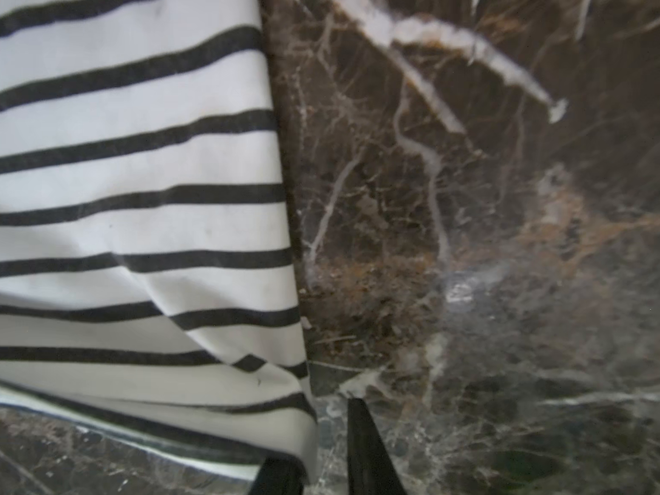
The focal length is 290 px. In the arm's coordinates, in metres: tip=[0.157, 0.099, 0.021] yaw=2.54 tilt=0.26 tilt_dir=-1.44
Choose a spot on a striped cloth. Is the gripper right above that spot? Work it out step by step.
Striped cloth: pixel (108, 287)
Going straight down, the gripper lands at: (331, 384)
Offset right in the picture ≈ -0.077 m
Offset up in the picture ≈ 0.037 m
Picture right, in the arm's axes = (cos(yaw), sin(yaw)) = (cos(2.54), sin(2.54)) = (-0.824, 0.566)
Picture up, in the arm's axes = (-sin(yaw), cos(yaw)) = (-0.566, -0.824)
Move = offset right × picture right + offset up × picture up = -0.077 × (-0.824, 0.566) + 0.037 × (-0.566, -0.824) = (0.043, -0.074) m
Goal = tip + move = (0.157, 0.099) + (0.043, -0.074) = (0.200, 0.025) m
Distance to move = √(0.043² + (-0.074)²) = 0.086 m
Lined up (within 0.02 m)? 0.086 ≥ 0.02, so no
